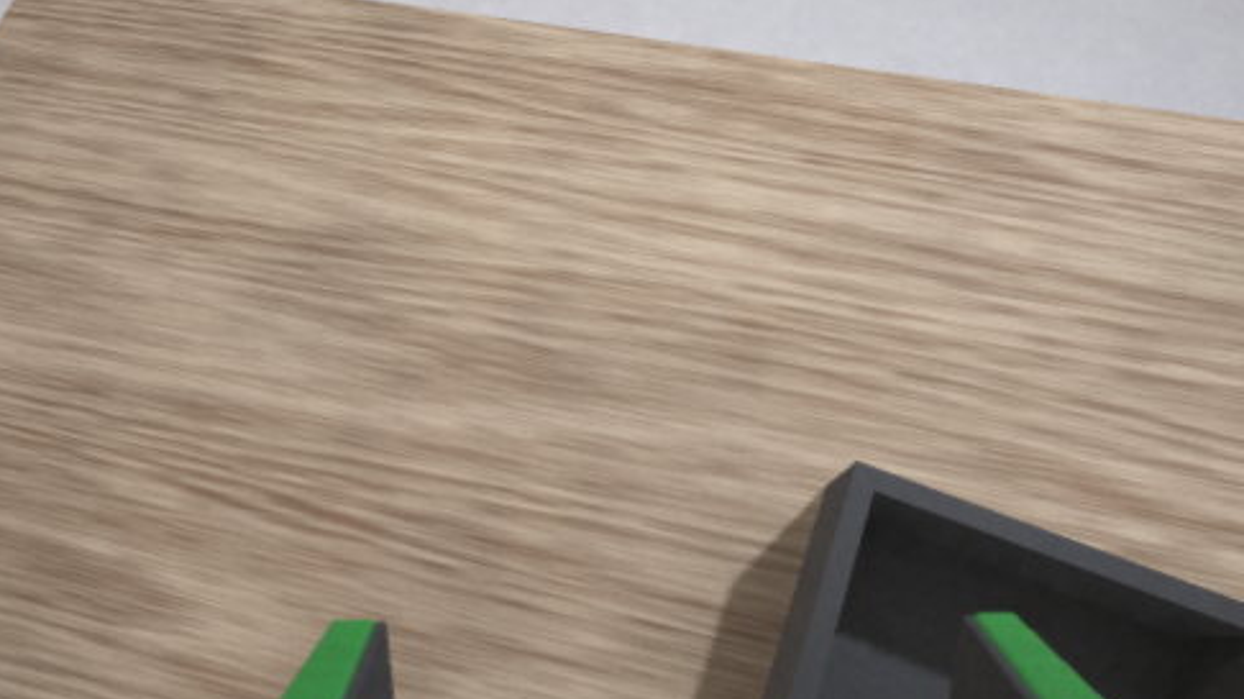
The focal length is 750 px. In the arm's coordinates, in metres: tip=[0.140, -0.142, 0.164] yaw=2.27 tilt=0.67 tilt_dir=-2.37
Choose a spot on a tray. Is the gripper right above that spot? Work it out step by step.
Tray: pixel (907, 649)
Spot straight below the gripper: (655, 656)
Offset right in the image ≈ 0.055 m
Offset up in the image ≈ 0.001 m
Image right, in the arm's axes = (cos(yaw), sin(yaw)) = (cos(2.27), sin(2.27)) = (-0.644, 0.765)
Image up, in the arm's axes = (-sin(yaw), cos(yaw)) = (-0.765, -0.644)
Move = offset right × image right + offset up × image up = 0.055 × (-0.644, 0.765) + 0.001 × (-0.765, -0.644) = (-0.036, 0.041) m
Target = tip + move = (0.140, -0.142) + (-0.036, 0.041) = (0.104, -0.101) m
Length of the move = √((-0.036)² + 0.041²) = 0.055 m
Lined up (within 0.02 m)? 0.055 ≥ 0.02, so no
